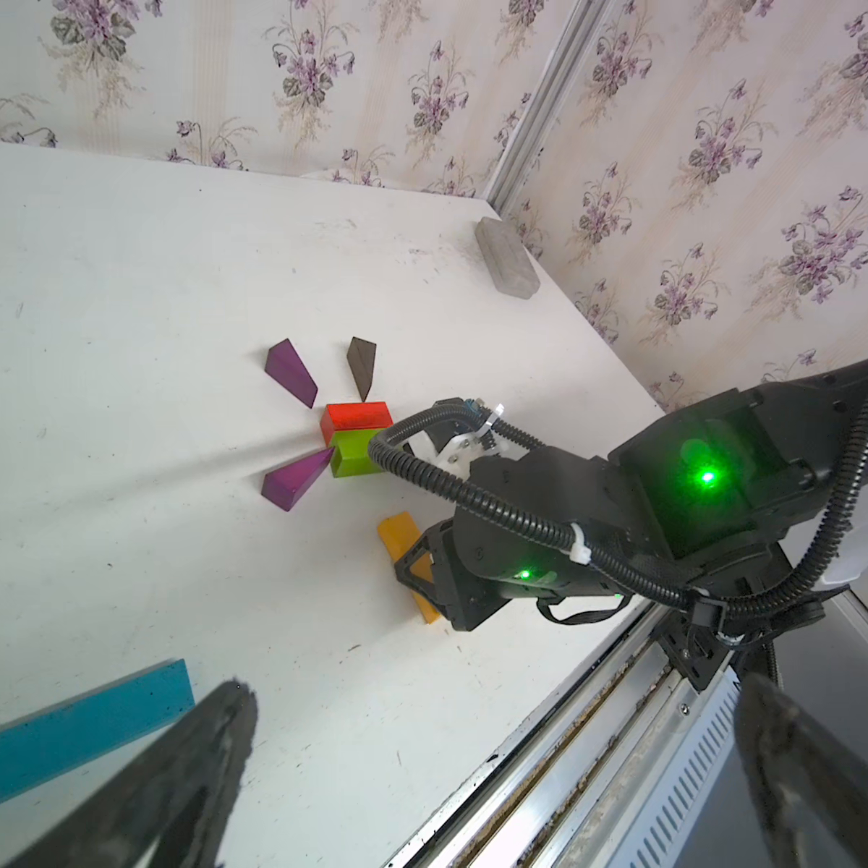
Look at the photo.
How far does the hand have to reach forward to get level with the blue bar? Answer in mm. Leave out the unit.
106

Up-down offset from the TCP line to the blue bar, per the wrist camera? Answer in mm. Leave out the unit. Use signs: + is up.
-171

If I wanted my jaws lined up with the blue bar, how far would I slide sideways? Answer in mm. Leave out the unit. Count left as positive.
224

